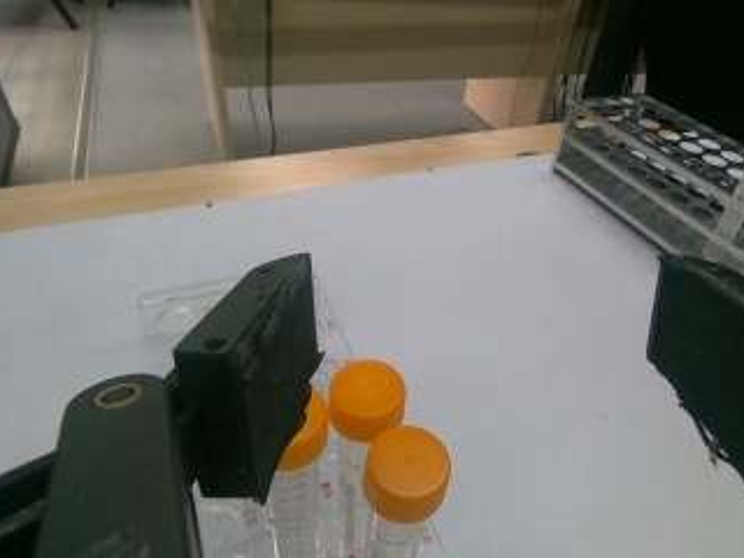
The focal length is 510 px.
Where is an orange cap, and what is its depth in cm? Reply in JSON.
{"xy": [405, 466], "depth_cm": 12.1}
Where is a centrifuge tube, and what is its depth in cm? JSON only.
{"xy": [366, 387], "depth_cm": 13.6}
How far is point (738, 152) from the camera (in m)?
0.415
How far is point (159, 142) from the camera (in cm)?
182.1
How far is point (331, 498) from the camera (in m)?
0.164
